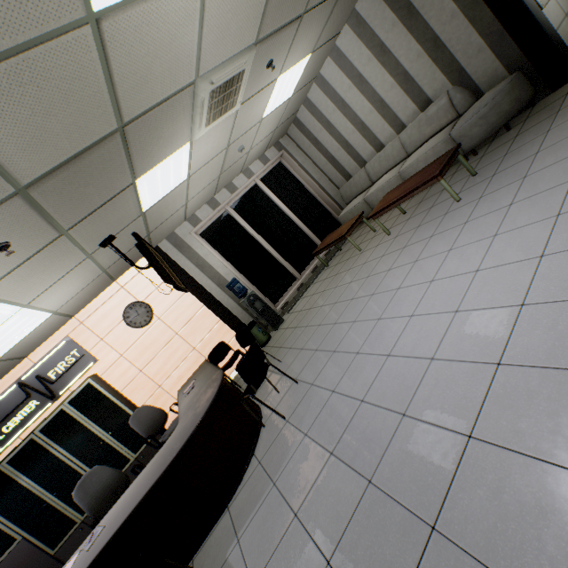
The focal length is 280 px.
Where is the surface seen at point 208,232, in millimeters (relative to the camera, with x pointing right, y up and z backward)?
(-1890, 1271, -7074)

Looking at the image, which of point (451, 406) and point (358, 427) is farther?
point (358, 427)

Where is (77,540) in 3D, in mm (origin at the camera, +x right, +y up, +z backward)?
(-3372, -4198, -4641)

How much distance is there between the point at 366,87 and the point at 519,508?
694 centimetres

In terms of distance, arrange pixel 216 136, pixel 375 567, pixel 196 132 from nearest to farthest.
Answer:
pixel 375 567, pixel 196 132, pixel 216 136

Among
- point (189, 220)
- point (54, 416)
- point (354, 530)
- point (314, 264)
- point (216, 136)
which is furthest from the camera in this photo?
point (314, 264)

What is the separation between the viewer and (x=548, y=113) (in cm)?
388

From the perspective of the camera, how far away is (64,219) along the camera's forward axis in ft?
10.0

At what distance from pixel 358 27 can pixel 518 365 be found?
6324mm

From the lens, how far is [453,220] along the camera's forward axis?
146 inches

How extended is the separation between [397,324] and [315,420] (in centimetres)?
128

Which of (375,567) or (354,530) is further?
(354,530)

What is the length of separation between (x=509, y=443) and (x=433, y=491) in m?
0.47

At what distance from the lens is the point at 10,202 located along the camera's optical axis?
233 centimetres

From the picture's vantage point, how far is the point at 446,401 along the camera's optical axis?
73.3 inches

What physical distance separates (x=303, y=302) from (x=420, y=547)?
17.5 ft

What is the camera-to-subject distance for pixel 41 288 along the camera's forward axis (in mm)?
3775

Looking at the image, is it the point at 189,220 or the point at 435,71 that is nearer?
the point at 435,71

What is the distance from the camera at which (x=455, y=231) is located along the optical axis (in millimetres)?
3467

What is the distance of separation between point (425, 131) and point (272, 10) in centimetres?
382

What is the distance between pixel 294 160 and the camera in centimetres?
814

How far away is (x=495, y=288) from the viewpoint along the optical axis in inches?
89.0

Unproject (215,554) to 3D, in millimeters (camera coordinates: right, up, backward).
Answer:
(-611, -2399, -2521)
